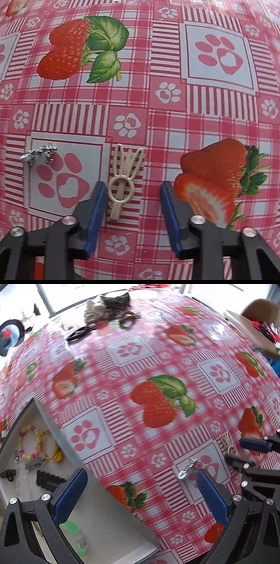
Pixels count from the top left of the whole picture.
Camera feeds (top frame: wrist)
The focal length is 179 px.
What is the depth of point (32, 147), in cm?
13.7
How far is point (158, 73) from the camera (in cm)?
13.7
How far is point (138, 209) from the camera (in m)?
0.12
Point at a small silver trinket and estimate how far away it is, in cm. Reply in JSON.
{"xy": [39, 153], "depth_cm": 13.1}
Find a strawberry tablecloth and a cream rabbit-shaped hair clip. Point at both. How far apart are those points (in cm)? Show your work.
Strawberry tablecloth: at (137, 74), depth ≈ 13.7 cm
Cream rabbit-shaped hair clip: at (123, 182), depth ≈ 12.8 cm
Offset in the image plane ≈ 8.4 cm
Depth offset = 13.7 - 12.8 = 0.9 cm
Distance = √(offset in the image plane² + depth offset²) = √(8.4² + 0.9²) = 8.4 cm
